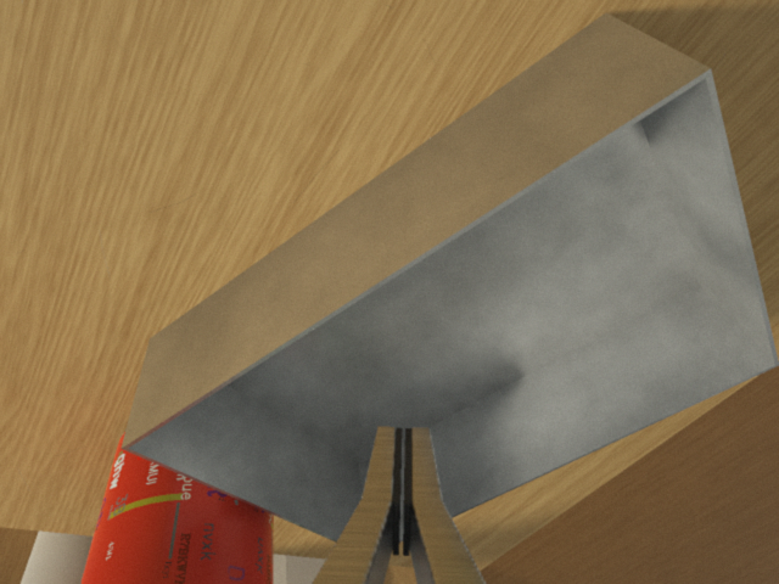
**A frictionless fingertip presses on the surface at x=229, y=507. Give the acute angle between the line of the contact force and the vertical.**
90°

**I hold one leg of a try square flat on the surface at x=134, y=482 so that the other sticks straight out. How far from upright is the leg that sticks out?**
90°

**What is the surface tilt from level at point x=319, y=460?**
90°

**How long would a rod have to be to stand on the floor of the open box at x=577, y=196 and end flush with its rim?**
2 in

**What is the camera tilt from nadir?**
42°

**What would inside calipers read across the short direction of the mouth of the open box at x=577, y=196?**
5 in

